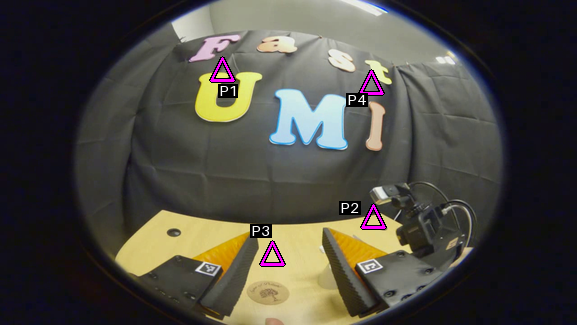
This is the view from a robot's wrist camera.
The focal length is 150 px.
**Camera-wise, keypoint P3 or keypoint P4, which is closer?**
Comparing how far keypoint P3 and keypoint P4 are from the camera, the nearer is keypoint P3.

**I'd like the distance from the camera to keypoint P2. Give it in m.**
The depth of keypoint P2 is 0.707 metres.

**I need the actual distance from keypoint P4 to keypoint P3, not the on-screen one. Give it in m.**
The estimated distance from keypoint P3 to keypoint P4 is 1.233 metres.

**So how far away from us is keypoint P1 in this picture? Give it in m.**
The scene depth at keypoint P1 is 0.578 metres.

